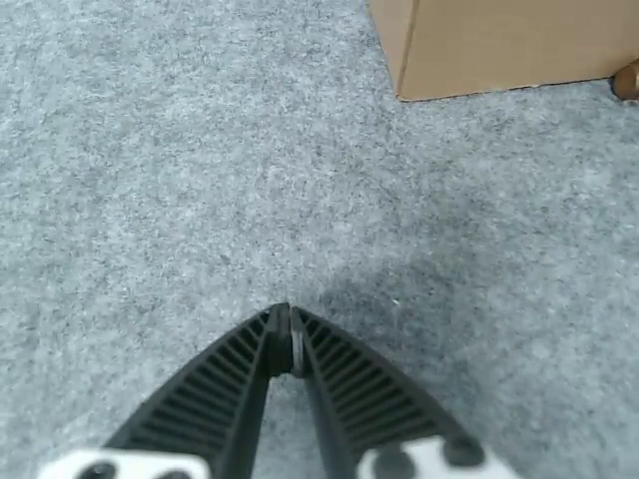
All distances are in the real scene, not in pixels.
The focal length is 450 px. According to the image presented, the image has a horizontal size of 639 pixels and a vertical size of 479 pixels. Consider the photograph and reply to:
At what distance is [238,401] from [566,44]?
0.201 m

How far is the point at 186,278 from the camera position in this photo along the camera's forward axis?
0.180 m

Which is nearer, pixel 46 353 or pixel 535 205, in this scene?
pixel 46 353

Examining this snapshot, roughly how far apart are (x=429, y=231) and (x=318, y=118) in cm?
7.5

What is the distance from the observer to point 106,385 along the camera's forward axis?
164mm

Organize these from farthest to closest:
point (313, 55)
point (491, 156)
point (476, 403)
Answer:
1. point (313, 55)
2. point (491, 156)
3. point (476, 403)

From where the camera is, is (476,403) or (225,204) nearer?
(476,403)

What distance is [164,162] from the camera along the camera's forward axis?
0.202 m

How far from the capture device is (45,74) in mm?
224

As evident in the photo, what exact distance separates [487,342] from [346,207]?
7.7 centimetres

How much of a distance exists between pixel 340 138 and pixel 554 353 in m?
0.124

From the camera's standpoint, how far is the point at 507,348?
0.550 ft

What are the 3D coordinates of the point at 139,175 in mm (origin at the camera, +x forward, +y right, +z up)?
(199, -78, 28)

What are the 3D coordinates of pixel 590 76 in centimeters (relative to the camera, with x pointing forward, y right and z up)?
(21.7, 13.1, 7.9)

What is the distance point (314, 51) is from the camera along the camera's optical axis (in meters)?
0.230

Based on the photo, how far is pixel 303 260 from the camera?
183 millimetres

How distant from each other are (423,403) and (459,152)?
14.2cm

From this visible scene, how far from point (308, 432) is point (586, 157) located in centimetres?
16.7

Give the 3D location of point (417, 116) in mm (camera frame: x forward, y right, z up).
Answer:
(211, 47, 58)

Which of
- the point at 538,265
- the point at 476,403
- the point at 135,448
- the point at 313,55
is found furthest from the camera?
the point at 313,55

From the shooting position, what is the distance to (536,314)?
6.81 inches

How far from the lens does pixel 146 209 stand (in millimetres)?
192

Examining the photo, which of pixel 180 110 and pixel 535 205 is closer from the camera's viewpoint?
pixel 535 205
